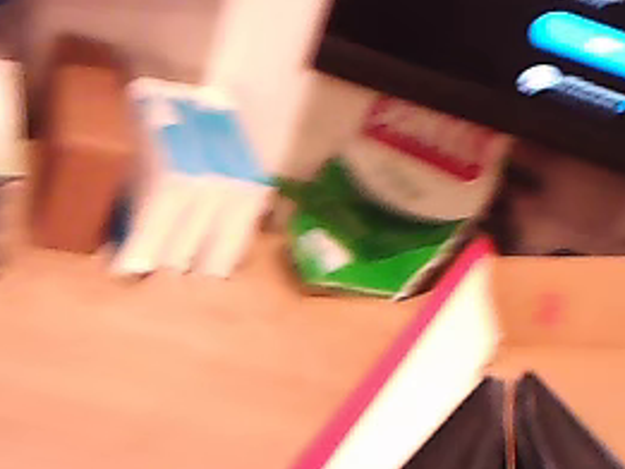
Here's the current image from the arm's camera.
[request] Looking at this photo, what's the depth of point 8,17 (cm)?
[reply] approximately 61.3 centimeters
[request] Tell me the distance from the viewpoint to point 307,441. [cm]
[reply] approximately 45.6 centimeters
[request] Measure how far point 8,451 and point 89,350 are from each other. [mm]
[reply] approximately 77 millimeters
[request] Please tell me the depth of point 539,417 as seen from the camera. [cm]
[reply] approximately 11.6 centimeters
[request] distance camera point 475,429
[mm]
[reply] approximately 114 millimeters
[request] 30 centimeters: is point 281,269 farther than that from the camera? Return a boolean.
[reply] true
